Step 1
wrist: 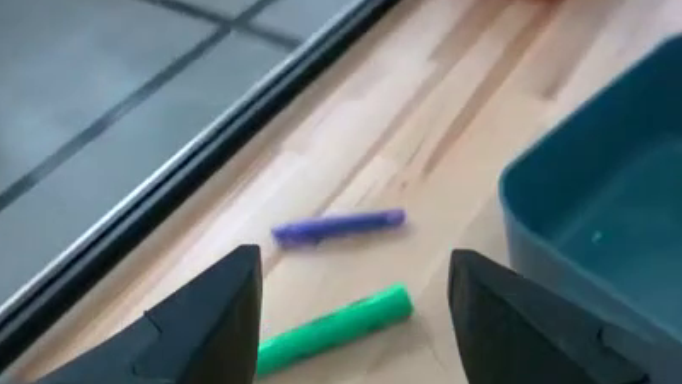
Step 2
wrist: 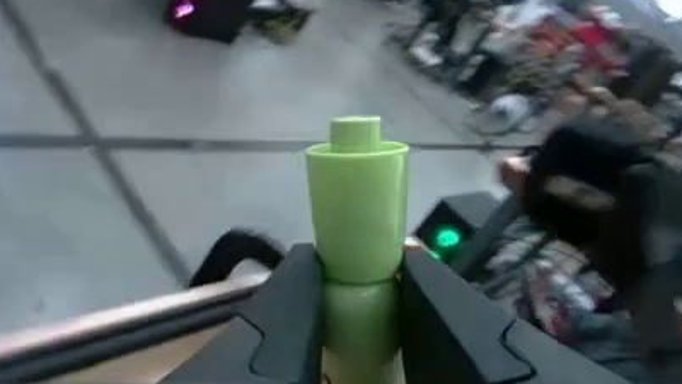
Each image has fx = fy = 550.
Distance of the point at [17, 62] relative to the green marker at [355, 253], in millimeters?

About 2609 millimetres

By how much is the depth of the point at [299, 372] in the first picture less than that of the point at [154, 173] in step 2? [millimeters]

1854 millimetres

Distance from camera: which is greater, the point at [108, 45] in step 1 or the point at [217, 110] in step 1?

The point at [108, 45] in step 1

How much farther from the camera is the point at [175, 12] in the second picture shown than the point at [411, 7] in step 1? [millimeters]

2962 millimetres

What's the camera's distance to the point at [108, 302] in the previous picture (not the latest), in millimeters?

About 355 millimetres

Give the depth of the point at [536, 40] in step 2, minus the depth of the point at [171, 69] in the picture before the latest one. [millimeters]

3471 millimetres

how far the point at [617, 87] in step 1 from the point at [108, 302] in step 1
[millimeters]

About 341 millimetres

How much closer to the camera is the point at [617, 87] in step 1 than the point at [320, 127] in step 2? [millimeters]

3234 millimetres

